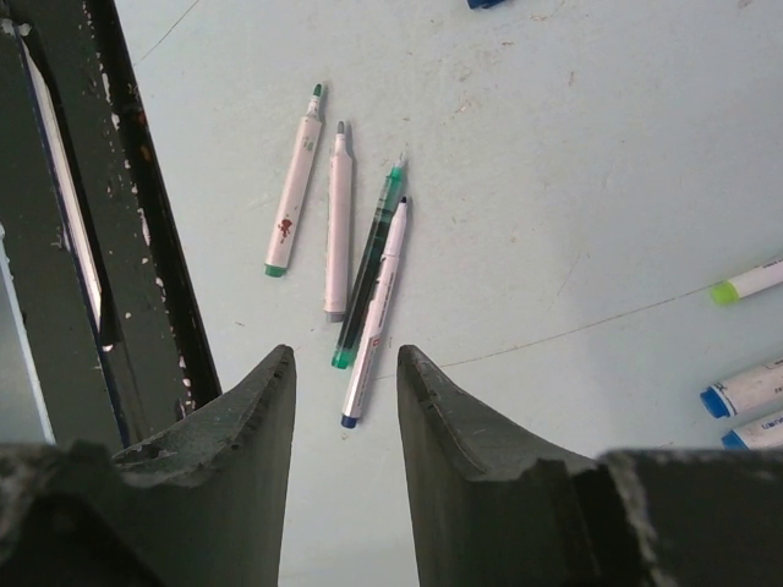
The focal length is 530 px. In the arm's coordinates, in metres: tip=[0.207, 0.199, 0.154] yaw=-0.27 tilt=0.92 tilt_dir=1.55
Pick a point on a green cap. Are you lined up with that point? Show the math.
Green cap: pixel (722, 292)
Going straight down, the gripper lands at: (430, 325)
Gap right in the image ≈ 0.136 m
Gap up in the image ≈ 0.017 m
Image right, in the arm's axes = (cos(yaw), sin(yaw)) = (cos(-0.27), sin(-0.27)) = (0.964, -0.267)
Image up, in the arm's axes = (-sin(yaw), cos(yaw)) = (0.267, 0.964)
Move = gap right × image right + gap up × image up = 0.136 × (0.964, -0.267) + 0.017 × (0.267, 0.964) = (0.136, -0.020) m
Goal = tip + move = (0.207, 0.199) + (0.136, -0.020) = (0.343, 0.179) m
Distance to move = √(0.136² + (-0.020)²) = 0.137 m
Lined up (within 0.02 m)? 0.137 ≥ 0.02, so no
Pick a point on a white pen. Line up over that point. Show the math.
White pen: pixel (394, 241)
Going straight down, the gripper lands at: (430, 325)
Gap right in the image ≈ -0.018 m
Gap up in the image ≈ 0.046 m
Image right, in the arm's axes = (cos(yaw), sin(yaw)) = (cos(-0.27), sin(-0.27)) = (0.964, -0.267)
Image up, in the arm's axes = (-sin(yaw), cos(yaw)) = (0.267, 0.964)
Move = gap right × image right + gap up × image up = -0.018 × (0.964, -0.267) + 0.046 × (0.267, 0.964) = (-0.005, 0.049) m
Goal = tip + move = (0.207, 0.199) + (-0.005, 0.049) = (0.202, 0.248) m
Distance to move = √((-0.005)² + 0.049²) = 0.049 m
Lined up before the move (within 0.02 m)? 0.049 ≥ 0.02, so no
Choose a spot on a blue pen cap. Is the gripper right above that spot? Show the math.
Blue pen cap: pixel (715, 404)
Going straight down, the gripper lands at: (430, 325)
Gap right in the image ≈ 0.132 m
Gap up in the image ≈ -0.034 m
Image right, in the arm's axes = (cos(yaw), sin(yaw)) = (cos(-0.27), sin(-0.27)) = (0.964, -0.267)
Image up, in the arm's axes = (-sin(yaw), cos(yaw)) = (0.267, 0.964)
Move = gap right × image right + gap up × image up = 0.132 × (0.964, -0.267) + (-0.034) × (0.267, 0.964) = (0.118, -0.068) m
Goal = tip + move = (0.207, 0.199) + (0.118, -0.068) = (0.325, 0.131) m
Distance to move = √(0.118² + (-0.068)²) = 0.136 m
Lined up (within 0.02 m)? 0.136 ≥ 0.02, so no
